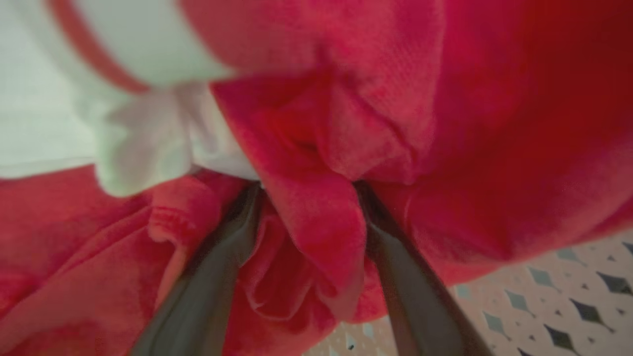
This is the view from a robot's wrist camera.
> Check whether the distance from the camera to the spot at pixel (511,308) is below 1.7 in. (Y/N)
N
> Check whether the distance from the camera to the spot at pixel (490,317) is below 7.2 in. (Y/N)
Y
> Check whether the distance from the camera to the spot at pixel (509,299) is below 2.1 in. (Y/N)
N
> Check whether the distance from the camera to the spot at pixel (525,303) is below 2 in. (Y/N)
N
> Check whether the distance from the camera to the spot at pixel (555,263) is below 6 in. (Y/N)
Y
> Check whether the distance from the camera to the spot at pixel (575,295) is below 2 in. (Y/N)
N
